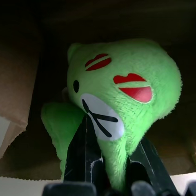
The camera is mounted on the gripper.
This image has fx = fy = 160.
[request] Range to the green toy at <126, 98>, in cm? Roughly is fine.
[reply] 7 centimeters
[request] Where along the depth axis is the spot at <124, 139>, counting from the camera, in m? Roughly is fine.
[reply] 0.06 meters
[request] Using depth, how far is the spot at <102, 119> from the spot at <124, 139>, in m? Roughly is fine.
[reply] 0.01 meters
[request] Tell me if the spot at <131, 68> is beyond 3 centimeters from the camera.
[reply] Yep
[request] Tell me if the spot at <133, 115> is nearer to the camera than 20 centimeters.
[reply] Yep
